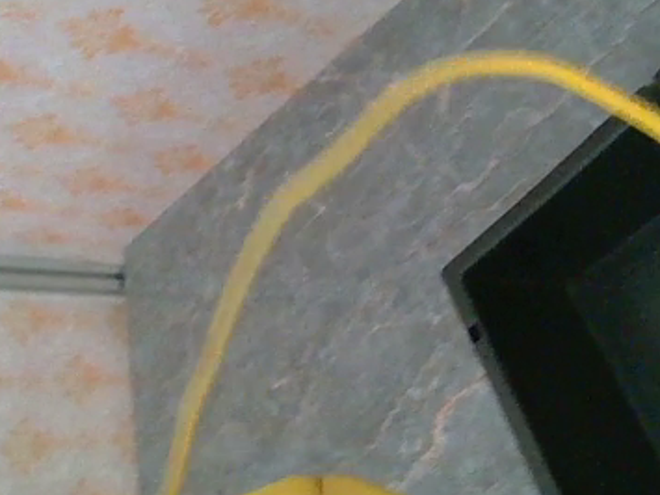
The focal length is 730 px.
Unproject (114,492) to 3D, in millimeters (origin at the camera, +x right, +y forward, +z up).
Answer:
(-245, 824, -277)

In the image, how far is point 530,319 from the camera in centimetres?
33.1

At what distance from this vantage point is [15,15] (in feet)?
1.495

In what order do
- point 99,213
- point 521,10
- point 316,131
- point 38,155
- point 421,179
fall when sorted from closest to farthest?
1. point 521,10
2. point 421,179
3. point 316,131
4. point 38,155
5. point 99,213

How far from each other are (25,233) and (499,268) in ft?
1.968

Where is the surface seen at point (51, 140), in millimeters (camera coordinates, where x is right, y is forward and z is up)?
(-233, 602, 89)

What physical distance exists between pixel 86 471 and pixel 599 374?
0.651 m

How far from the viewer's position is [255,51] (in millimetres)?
526

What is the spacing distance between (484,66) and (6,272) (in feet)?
2.008

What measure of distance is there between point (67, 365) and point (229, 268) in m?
0.315

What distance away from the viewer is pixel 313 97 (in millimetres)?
560

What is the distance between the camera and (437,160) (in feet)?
1.469

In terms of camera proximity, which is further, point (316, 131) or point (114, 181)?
point (114, 181)

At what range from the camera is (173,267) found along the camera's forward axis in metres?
0.732

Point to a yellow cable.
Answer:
(541, 77)

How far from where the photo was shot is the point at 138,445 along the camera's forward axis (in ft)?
2.523

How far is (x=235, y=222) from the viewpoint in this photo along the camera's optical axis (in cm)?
64.1

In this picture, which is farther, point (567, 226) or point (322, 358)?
point (322, 358)
